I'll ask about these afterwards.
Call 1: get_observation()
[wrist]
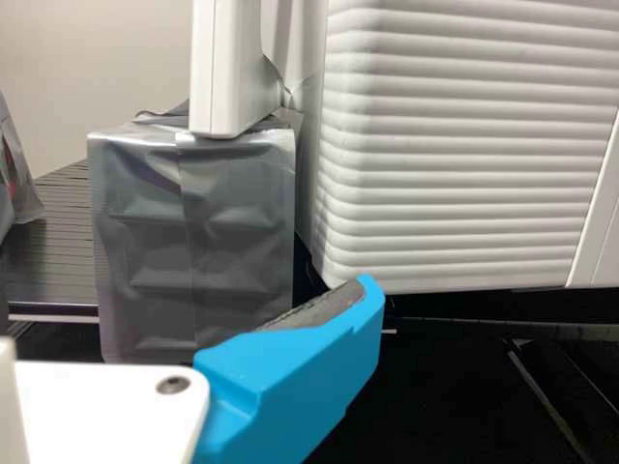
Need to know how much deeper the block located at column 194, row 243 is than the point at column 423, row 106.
Approx. 27 mm
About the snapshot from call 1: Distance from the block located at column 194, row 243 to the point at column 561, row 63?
Approx. 178 mm
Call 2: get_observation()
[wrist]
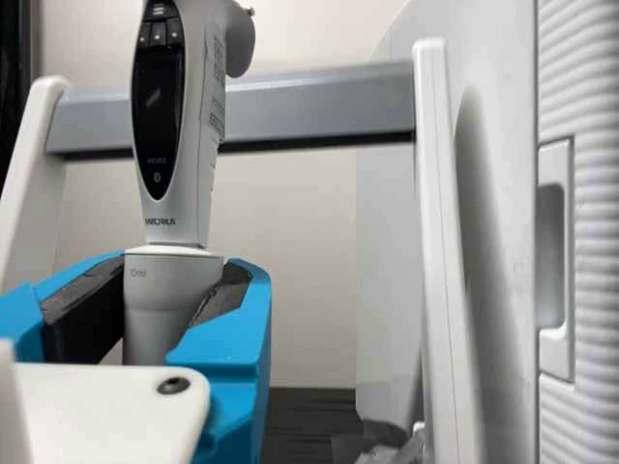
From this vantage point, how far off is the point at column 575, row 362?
Approx. 191 mm
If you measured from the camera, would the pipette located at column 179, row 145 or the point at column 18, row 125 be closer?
The pipette located at column 179, row 145
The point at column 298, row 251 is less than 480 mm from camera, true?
No
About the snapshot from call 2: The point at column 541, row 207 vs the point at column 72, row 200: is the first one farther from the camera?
No
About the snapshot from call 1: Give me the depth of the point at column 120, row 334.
Approx. 220 mm
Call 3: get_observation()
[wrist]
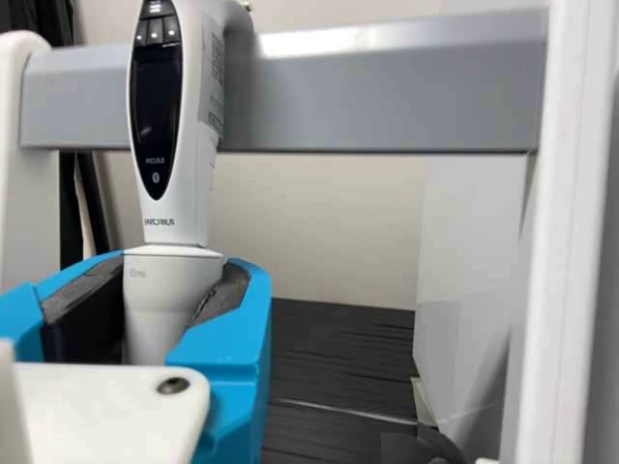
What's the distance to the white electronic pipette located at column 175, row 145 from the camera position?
Approx. 118 mm
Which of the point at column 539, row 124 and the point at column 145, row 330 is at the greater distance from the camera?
The point at column 539, row 124
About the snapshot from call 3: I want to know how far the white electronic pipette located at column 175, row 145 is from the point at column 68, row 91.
Approx. 139 mm
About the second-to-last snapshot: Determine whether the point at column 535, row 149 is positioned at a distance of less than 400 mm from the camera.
Yes
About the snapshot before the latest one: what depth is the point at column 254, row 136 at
Approx. 268 mm
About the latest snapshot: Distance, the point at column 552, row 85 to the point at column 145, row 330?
Approx. 151 mm
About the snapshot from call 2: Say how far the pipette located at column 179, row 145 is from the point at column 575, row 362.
Approx. 190 mm
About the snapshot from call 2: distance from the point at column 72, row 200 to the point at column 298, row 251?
Approx. 553 mm
